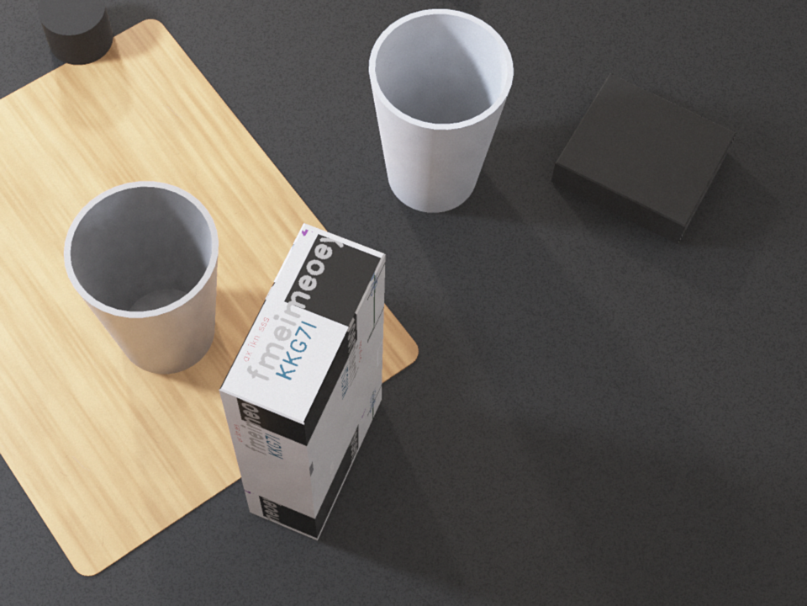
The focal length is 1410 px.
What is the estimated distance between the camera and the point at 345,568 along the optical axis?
710 millimetres

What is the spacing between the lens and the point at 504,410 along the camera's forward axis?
748 millimetres

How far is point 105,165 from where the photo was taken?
2.641 feet

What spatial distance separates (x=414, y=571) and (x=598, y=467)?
112 millimetres

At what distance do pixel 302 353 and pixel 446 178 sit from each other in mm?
211

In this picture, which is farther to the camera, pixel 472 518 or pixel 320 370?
pixel 472 518

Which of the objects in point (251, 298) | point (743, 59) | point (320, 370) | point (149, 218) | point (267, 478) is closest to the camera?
point (320, 370)

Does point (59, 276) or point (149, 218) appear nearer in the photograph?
point (149, 218)

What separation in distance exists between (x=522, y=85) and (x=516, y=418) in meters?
0.211

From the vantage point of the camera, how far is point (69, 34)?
2.648 feet

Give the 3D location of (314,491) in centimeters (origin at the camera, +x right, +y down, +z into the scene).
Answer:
(-4.1, 8.7, 64.8)

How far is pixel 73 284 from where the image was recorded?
0.666 m

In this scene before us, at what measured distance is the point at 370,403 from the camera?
71.3 cm

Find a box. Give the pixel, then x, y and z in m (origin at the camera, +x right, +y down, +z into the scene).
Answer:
(308, 380), at (-0.039, 0.031, 0.569)

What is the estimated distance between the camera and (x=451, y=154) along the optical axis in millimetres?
727

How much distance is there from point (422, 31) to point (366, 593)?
29.1 centimetres

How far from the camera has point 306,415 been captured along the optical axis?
1.845ft

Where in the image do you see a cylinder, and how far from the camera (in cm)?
(76, 29), 80.9 cm

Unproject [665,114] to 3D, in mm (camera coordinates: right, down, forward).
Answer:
(150, -107, 804)
